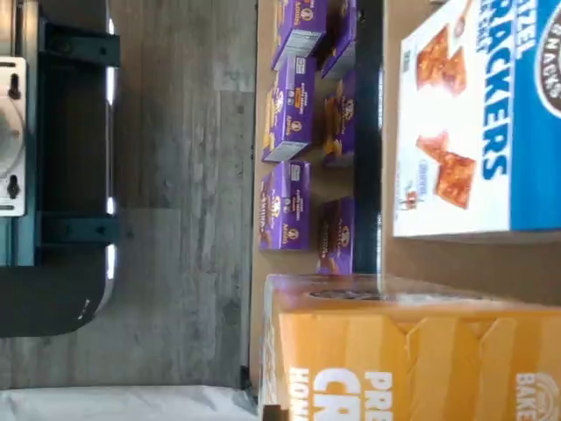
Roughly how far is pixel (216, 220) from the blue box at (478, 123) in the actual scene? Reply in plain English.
About 0.837 meters apart.
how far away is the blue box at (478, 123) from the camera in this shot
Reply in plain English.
That's 0.273 meters.
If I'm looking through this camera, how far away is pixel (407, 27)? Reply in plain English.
About 0.386 meters from the camera.
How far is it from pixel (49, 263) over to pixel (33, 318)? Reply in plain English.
Best guess: 0.072 meters.
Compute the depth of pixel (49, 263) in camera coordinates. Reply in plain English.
Estimated at 0.686 meters.
